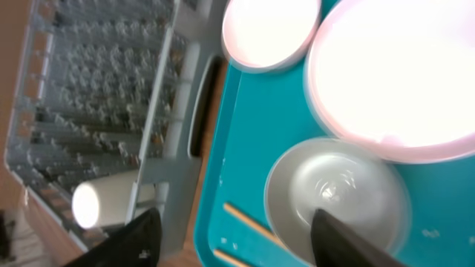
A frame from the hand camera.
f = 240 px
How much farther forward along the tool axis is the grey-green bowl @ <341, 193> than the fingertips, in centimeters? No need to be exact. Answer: Moving straight along its axis, the tool tip reaches the level of the grey-green bowl @ <341, 193> after 13 cm.
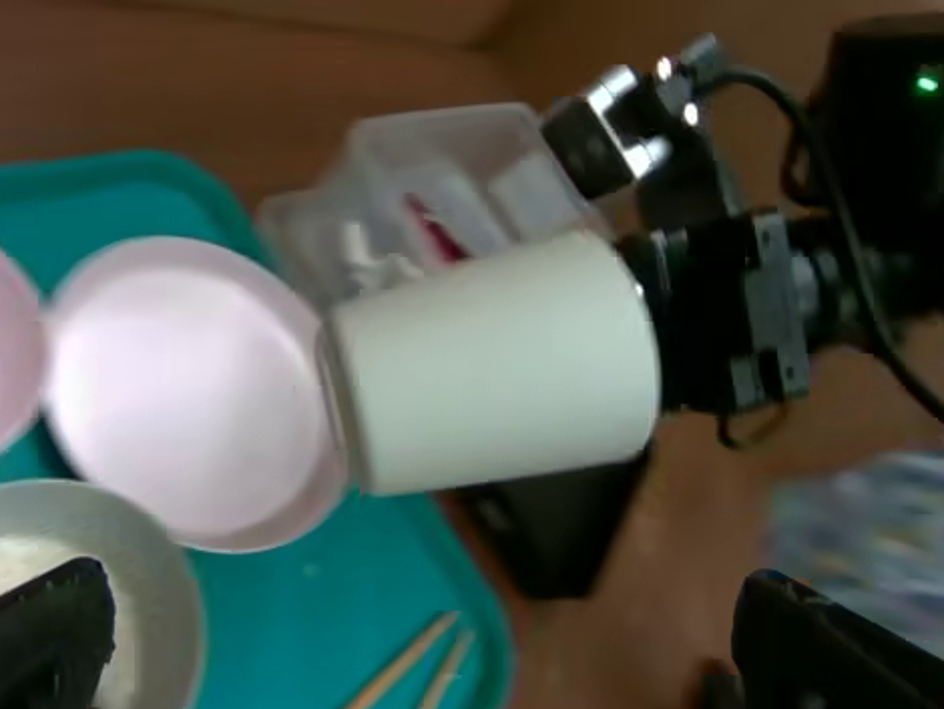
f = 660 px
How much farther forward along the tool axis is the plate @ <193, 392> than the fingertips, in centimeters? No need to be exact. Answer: Moving straight along its axis, the tool tip reaches the level of the plate @ <193, 392> after 25 cm.
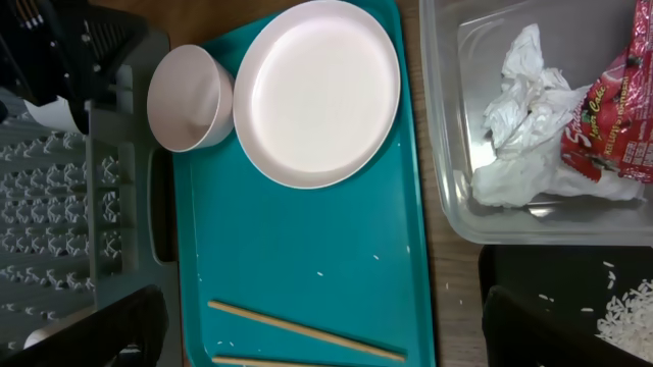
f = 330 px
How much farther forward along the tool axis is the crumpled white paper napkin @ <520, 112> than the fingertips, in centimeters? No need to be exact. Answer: Moving straight along its axis, the tool tip reaches the level of the crumpled white paper napkin @ <520, 112> after 14 cm.
